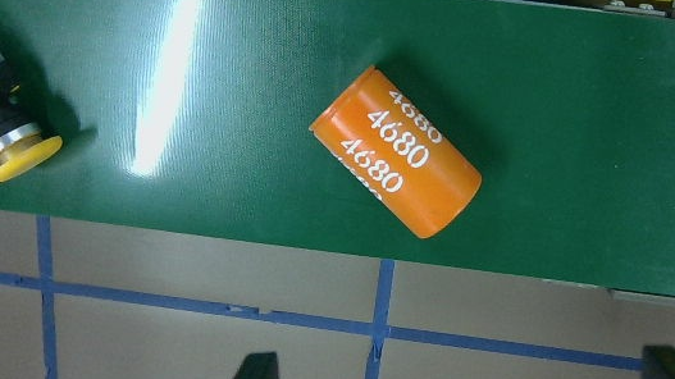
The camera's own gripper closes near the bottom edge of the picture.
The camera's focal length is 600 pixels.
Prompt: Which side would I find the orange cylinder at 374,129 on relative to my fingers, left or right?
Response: left

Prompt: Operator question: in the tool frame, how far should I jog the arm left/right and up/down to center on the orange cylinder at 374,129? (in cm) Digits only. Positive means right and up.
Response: -3.1, 5.2

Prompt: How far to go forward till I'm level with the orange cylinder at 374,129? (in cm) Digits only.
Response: 13.4

